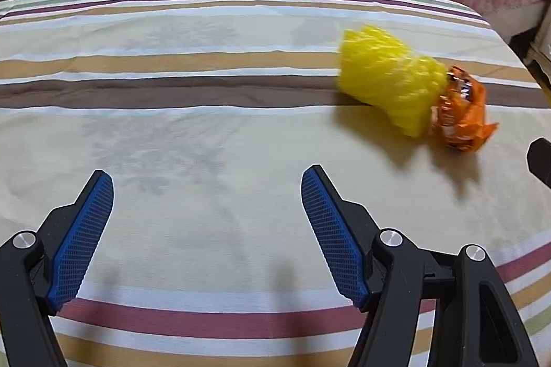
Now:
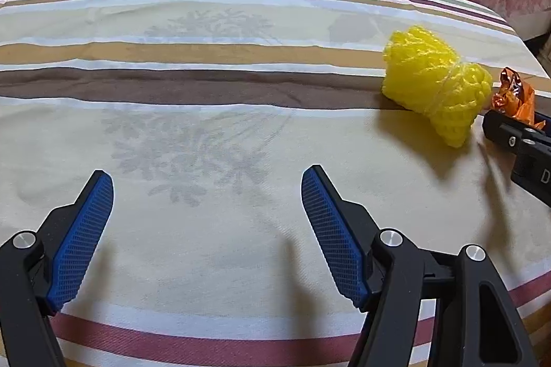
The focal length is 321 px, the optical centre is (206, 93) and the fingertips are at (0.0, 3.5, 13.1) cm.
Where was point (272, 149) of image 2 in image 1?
[231, 144]
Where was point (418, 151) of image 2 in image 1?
[375, 142]
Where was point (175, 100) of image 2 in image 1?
[146, 105]
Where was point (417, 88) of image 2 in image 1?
[367, 82]
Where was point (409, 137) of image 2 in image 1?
[365, 129]
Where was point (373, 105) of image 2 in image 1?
[330, 102]
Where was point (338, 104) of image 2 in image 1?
[296, 103]
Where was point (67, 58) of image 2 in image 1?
[53, 72]
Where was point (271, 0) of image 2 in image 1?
[239, 10]
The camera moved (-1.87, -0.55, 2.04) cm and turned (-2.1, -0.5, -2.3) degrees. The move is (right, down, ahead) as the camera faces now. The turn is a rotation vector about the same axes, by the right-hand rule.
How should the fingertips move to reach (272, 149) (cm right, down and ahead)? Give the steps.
Same point in image 1: (231, 144)
Lens distortion: small
Without the rotation = (231, 144) rotated by (2.1, 0.5, 2.3) degrees = (232, 133)
Disparity in x = 232 - 272 = -40 px
Pixels from centre = 232 - 206 = 26 px
Depth = (focal length * move right - pixels from centre * move ahead) / disparity = (321 * (-1.87) - 26 * 2.04) / (-40) = (-600.27 - 53.04) / (-40) = -653.31 / (-40) = 16.3 cm
Right of the camera ≈ 3.5 cm
Down from the camera ≈ 2.9 cm
Offset = (right, down, depth) - fingertips = (3.5, 2.9, 16.3) - (0.0, 3.5, 13.1) = (3.5, -0.6, 3.2) cm
If I closed now, would that point be between the fingertips? no
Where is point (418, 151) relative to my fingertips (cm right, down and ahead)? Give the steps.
Same point in image 1: (375, 142)
Lens distortion: too large to triangulate
Depth ≈ 14.9 cm
Right of the camera ≈ 11.9 cm
Down from the camera ≈ 3.2 cm
Offset = (right, down, depth) - fingertips = (11.9, 3.2, 14.9) - (0.0, 3.5, 13.1) = (11.9, -0.3, 1.8) cm
If I closed now, would that point be between the fingertips? no
